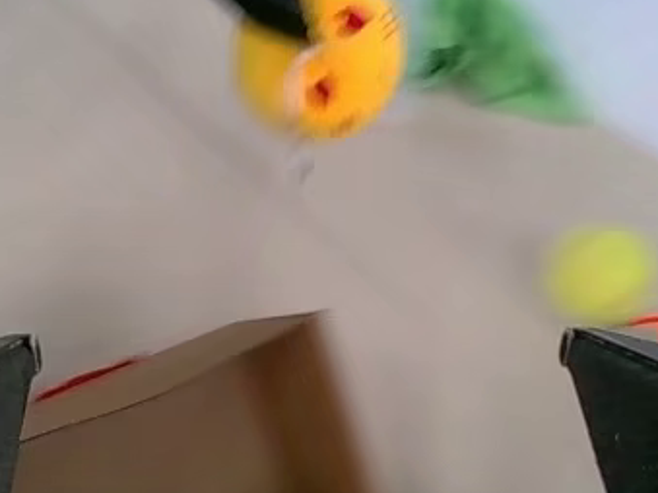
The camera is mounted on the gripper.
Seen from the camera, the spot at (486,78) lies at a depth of 71.8 centimeters.
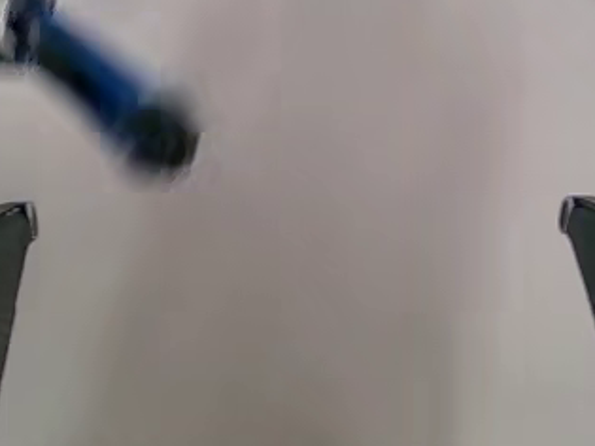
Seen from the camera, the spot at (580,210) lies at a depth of 10.1 centimeters.
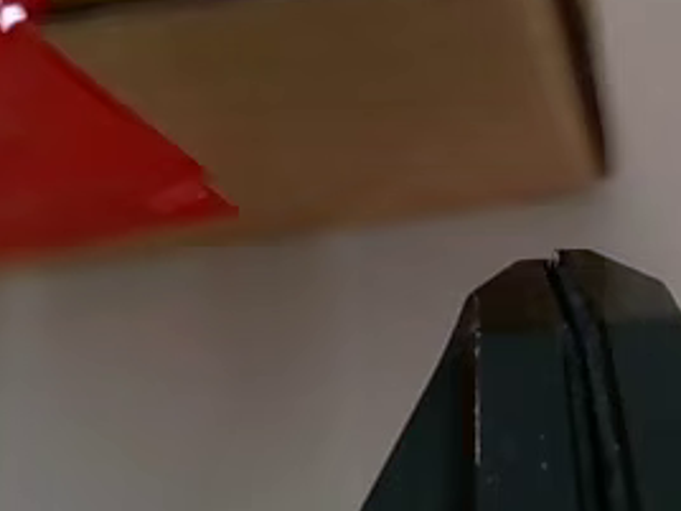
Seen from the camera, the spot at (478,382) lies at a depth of 6.9 centimeters.
